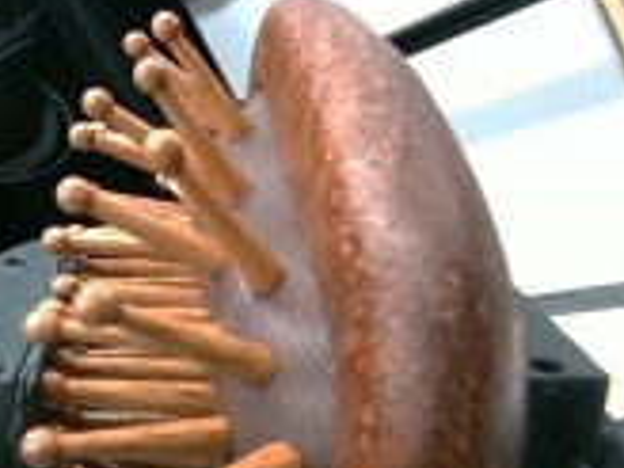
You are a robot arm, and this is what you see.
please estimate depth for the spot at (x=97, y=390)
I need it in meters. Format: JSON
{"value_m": 0.087}
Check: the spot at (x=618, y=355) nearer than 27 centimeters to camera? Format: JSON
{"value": false}
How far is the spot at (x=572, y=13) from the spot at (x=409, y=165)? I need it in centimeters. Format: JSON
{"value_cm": 144.0}
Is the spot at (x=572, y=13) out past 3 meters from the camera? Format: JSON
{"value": false}
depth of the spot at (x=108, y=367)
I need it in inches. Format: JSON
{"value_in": 3.5}
